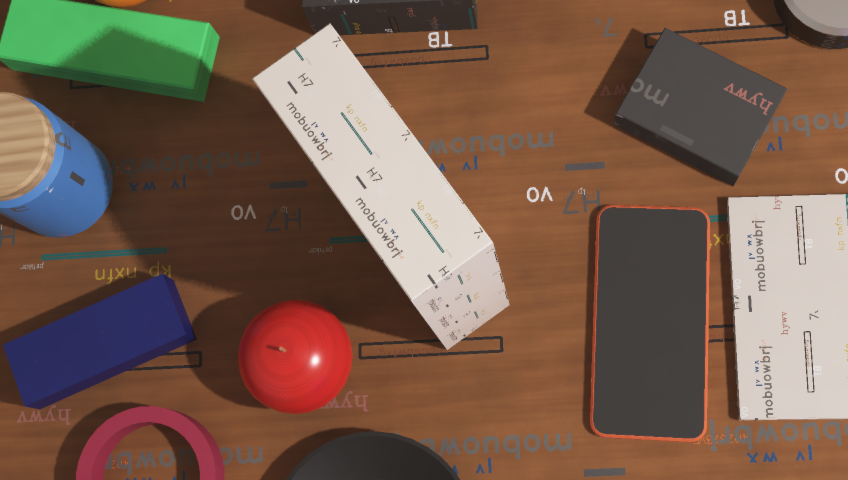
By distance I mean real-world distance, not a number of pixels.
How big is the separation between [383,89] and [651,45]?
195 millimetres

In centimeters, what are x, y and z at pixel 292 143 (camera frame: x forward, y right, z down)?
(94.0, -9.5, -7.0)

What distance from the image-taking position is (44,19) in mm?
945

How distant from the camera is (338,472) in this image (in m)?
0.878

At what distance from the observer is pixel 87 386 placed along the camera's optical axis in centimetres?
91.4

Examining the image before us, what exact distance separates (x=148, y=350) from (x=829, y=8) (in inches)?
20.52

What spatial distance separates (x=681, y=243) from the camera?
0.887m

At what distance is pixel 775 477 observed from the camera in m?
0.858

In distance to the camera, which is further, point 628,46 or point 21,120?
point 628,46

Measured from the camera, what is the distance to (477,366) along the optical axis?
893 millimetres

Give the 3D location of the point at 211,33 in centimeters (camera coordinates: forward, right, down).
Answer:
(94.2, -15.4, -15.0)

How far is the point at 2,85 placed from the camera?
973 millimetres

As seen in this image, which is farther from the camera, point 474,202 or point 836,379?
point 474,202

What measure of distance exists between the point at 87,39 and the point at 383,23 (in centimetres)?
21.5

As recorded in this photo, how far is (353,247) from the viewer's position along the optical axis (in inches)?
36.21

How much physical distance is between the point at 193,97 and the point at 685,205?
0.362m

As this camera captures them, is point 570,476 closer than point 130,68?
Yes
